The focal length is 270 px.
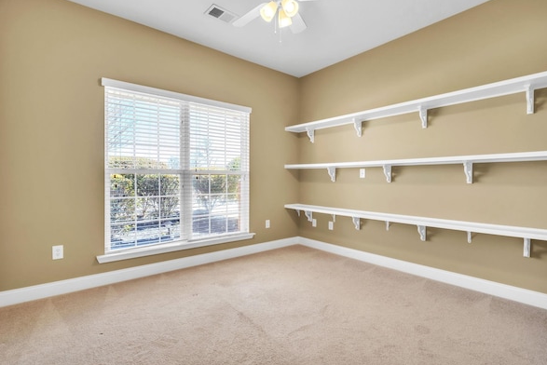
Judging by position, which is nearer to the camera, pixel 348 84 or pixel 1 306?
pixel 1 306

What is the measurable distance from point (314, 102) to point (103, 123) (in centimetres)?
300

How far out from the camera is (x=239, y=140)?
3.89 meters

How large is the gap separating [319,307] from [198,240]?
175 centimetres

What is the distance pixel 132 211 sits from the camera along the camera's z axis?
295 cm

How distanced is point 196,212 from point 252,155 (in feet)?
3.91

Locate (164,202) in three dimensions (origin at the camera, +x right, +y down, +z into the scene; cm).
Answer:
(-129, 23, 316)

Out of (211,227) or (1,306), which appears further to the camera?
(211,227)

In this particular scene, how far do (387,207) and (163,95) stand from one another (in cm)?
306

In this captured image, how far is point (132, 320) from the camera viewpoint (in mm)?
2135

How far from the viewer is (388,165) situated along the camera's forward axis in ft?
10.9

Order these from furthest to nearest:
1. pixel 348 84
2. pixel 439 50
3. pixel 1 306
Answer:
1. pixel 348 84
2. pixel 439 50
3. pixel 1 306

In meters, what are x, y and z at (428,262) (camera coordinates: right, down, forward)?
(1.75, 0.90, 3.10)

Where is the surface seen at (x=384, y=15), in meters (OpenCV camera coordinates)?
(1.16, -1.76, 2.84)

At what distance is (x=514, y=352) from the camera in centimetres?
181

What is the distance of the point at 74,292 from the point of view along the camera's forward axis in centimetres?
258

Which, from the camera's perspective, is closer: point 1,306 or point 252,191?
point 1,306

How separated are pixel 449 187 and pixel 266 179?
237 cm

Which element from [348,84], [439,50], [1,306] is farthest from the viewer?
[348,84]

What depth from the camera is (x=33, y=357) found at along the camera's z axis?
168 centimetres

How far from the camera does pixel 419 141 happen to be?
315 cm

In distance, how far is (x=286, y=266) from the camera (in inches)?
136

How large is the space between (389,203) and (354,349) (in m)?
2.04
